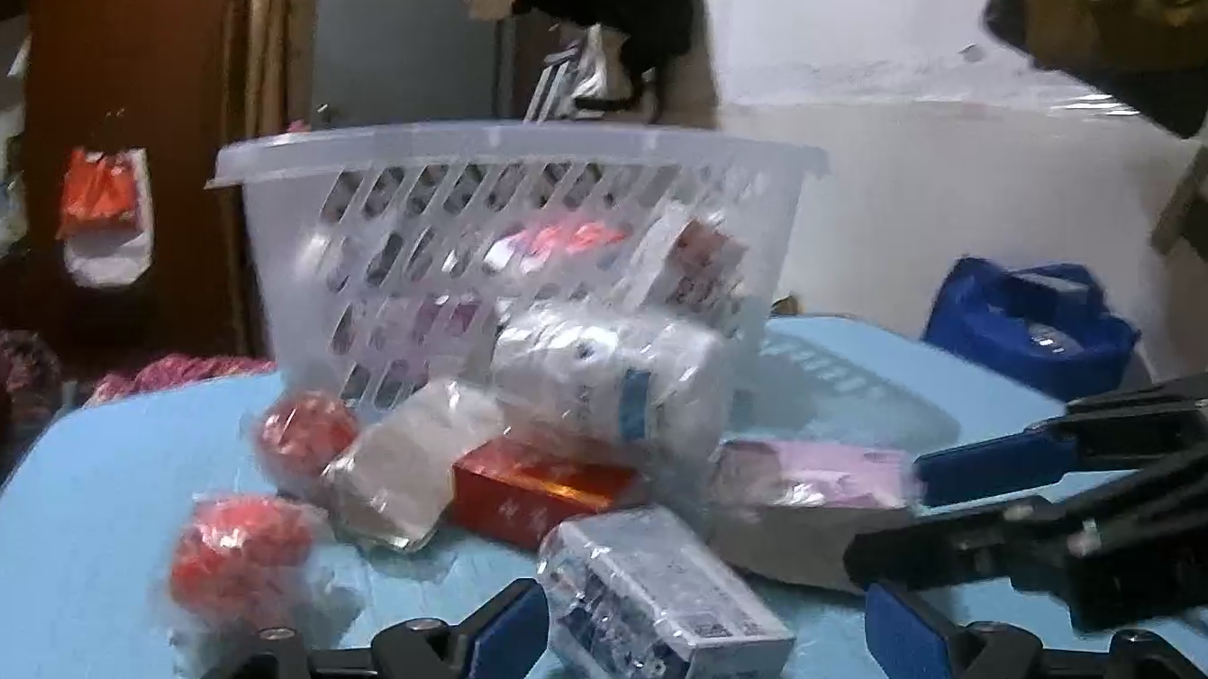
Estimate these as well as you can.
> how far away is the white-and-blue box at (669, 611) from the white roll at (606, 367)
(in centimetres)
8.2 cm
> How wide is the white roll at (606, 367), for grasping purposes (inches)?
1.6 in
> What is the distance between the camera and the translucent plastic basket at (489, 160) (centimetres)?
22.2 cm
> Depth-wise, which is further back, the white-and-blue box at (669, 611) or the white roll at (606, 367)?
the white roll
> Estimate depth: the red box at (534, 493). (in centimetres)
19.6 cm
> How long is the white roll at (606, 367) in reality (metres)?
0.076 m
